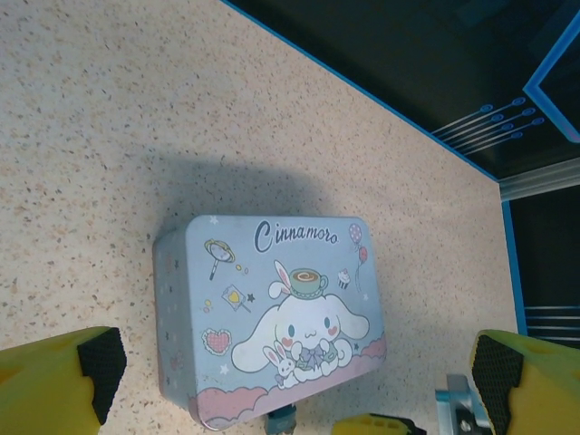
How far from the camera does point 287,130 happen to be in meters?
0.394

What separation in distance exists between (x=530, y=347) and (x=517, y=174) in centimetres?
79.1

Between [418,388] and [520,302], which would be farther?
[520,302]

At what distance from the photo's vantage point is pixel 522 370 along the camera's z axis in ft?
0.242

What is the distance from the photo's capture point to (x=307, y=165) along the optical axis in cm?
40.1

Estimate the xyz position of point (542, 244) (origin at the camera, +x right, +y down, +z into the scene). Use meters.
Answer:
(0.508, 0.055, 0.703)

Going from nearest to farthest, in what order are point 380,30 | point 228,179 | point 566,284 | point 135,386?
point 135,386 → point 228,179 → point 380,30 → point 566,284

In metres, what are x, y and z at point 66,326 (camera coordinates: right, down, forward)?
(-0.148, 0.073, 0.231)

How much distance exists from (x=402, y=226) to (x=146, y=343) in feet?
1.174

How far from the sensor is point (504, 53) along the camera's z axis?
17.63 inches

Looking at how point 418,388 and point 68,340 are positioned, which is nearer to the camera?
point 68,340

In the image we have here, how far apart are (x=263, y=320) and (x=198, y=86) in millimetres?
228

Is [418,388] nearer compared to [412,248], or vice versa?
[418,388]

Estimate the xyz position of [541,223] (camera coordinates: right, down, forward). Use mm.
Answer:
(513, 13, 712)

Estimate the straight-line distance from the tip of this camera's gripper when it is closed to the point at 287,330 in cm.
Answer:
15.9

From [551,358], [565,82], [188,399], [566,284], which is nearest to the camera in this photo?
[551,358]

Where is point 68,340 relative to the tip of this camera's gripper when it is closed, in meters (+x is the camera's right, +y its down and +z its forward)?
(-0.053, -0.006, -0.012)

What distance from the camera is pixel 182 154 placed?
310 millimetres

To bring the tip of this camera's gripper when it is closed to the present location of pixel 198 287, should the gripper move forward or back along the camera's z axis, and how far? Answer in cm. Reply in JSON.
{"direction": "forward", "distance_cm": 12.1}

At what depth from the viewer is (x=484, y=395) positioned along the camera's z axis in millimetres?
88

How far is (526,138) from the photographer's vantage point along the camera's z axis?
24.20 inches

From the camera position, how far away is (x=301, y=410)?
325mm

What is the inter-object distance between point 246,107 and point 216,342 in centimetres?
24.3

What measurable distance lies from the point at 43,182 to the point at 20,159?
0.78 inches

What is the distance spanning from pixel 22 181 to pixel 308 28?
1.165ft

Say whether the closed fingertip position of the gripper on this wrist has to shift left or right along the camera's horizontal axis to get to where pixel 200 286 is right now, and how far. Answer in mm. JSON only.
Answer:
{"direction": "left", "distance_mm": 56}

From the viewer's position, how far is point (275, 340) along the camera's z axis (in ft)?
0.780
